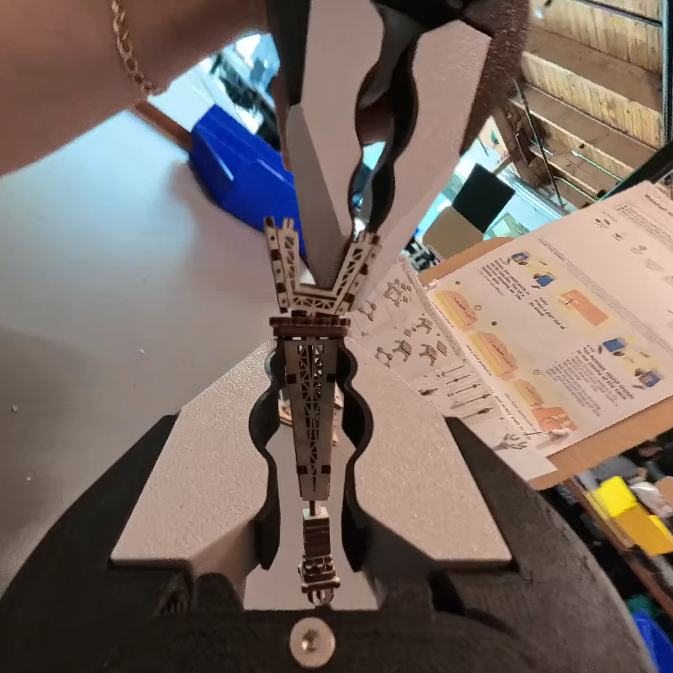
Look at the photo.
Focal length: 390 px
<question>Point [589, 557] is how far from point [237, 48]?
A: 1253.9 cm
B: 285.6 cm
C: 598.4 cm
D: 2627.5 cm</question>
<answer>C</answer>
<question>From this vantage point, how far off is point [527, 327]?
A: 100.2 cm
B: 28.7 cm
C: 53.6 cm
D: 187.3 cm</question>
<answer>C</answer>
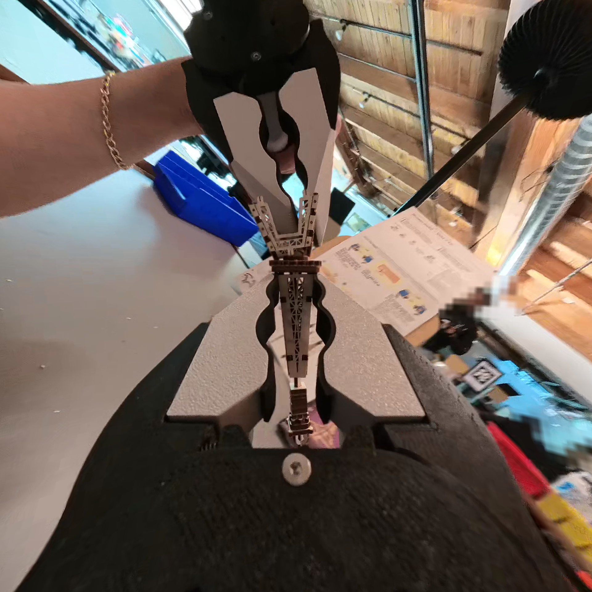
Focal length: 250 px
<question>Point [588, 363] is how far from point [559, 235]?
A: 73.1 cm
B: 155.3 cm
C: 329.9 cm</question>
<answer>C</answer>
<question>From this vantage point, how far off is point [343, 197]?
A: 207.6 cm
B: 121.6 cm</question>
<answer>A</answer>
